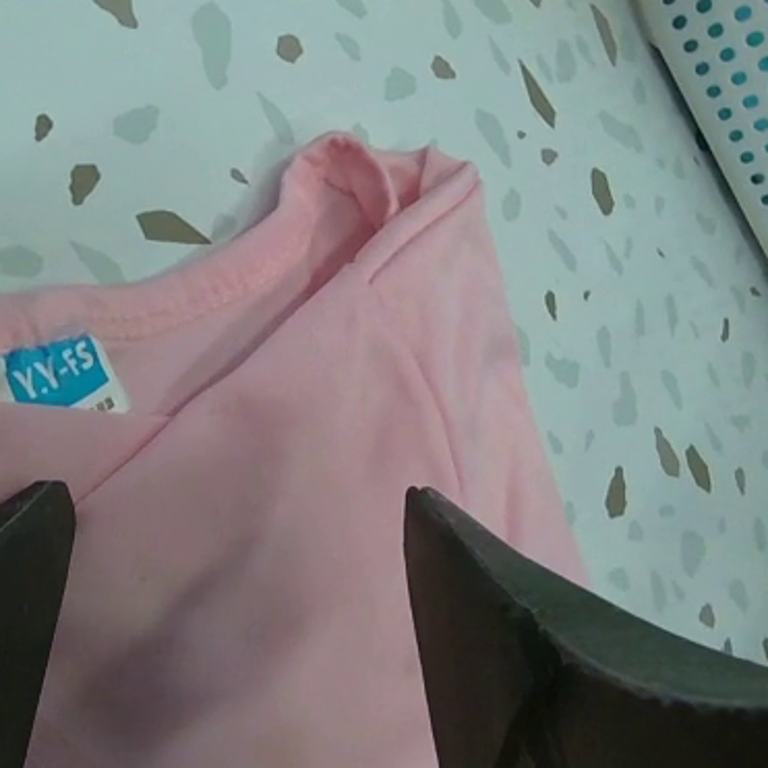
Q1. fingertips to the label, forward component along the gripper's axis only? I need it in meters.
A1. Approximately 0.023 m

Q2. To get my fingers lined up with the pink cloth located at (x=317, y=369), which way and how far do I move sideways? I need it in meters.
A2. Right by 0.018 m

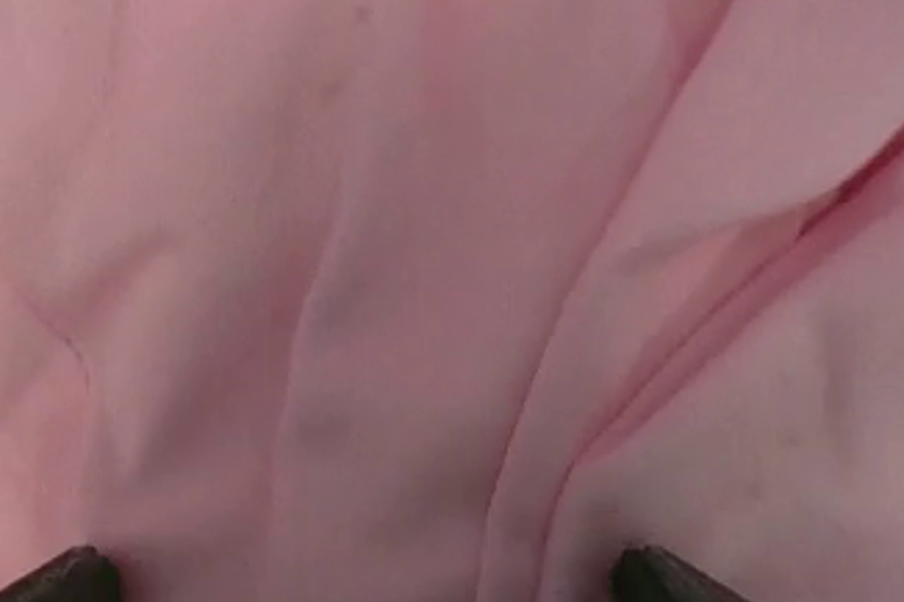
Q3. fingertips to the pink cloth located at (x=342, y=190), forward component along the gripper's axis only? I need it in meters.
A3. Approximately 0.032 m

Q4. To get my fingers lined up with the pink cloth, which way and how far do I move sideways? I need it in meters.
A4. Left by 0.003 m

